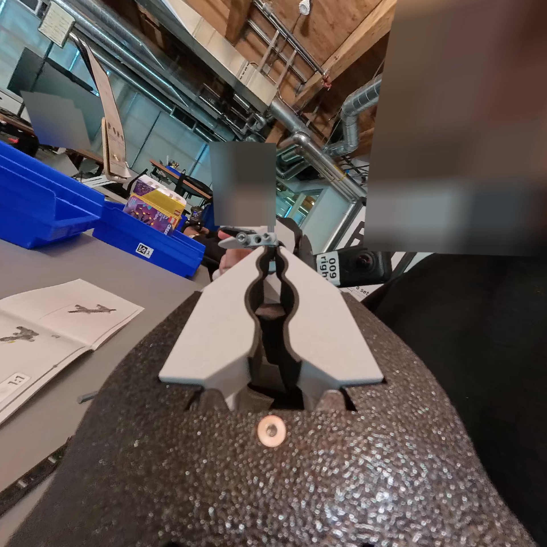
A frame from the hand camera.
Give me the range from the camera to point (282, 2). ~2.69 metres
In this picture, how far from the camera is point (100, 197)? ~0.52 metres
Give the depth of point (288, 80) relative to the camera. ~3.63 metres
Which is nearer to the camera, would you say: point (220, 84) or point (83, 249)? point (83, 249)
How far is point (100, 197) from point (278, 14)? ~3.85 metres
Less than 2 metres from the camera: is that where point (278, 14) is? (Y/N) N
